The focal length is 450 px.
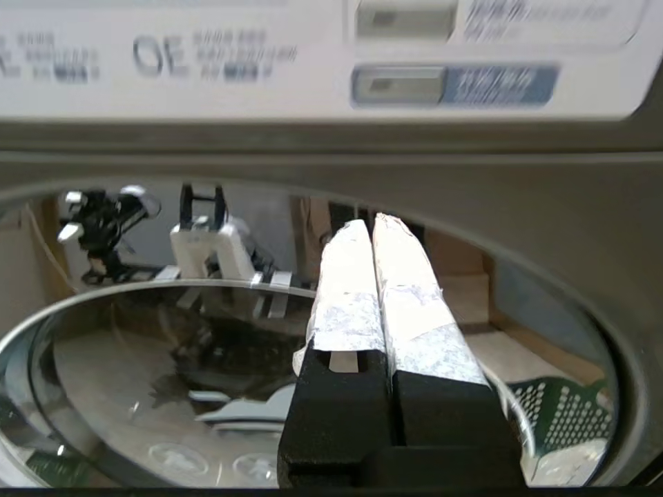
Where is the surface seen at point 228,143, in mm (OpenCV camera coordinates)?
(-39, -39, 170)

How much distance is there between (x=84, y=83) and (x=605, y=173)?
0.644 feet

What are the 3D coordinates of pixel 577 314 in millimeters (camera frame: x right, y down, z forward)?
(126, 34, 230)

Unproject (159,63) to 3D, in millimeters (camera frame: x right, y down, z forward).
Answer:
(-58, -62, 152)

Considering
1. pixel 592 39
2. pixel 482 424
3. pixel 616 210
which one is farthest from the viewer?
pixel 616 210

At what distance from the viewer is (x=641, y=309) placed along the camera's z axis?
8.65 inches

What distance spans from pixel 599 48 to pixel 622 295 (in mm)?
123

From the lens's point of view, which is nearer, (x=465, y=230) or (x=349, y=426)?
(x=349, y=426)

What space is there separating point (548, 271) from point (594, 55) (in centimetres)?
9.6

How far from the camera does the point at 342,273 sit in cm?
10.5

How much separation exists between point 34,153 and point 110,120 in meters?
0.04

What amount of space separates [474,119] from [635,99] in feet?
0.18

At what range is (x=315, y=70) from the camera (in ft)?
0.50

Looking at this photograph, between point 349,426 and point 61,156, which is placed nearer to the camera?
point 349,426

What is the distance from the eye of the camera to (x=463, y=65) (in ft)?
0.49

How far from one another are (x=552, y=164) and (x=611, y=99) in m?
0.03

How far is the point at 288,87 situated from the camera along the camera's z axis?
15.5 cm

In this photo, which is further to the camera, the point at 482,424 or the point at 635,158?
the point at 635,158

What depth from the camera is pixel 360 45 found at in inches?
5.71

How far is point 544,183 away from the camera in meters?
0.18

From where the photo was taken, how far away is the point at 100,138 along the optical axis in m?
0.17

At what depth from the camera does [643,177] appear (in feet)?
0.58

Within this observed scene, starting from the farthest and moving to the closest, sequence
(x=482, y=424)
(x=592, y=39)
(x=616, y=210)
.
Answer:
(x=616, y=210) > (x=592, y=39) > (x=482, y=424)
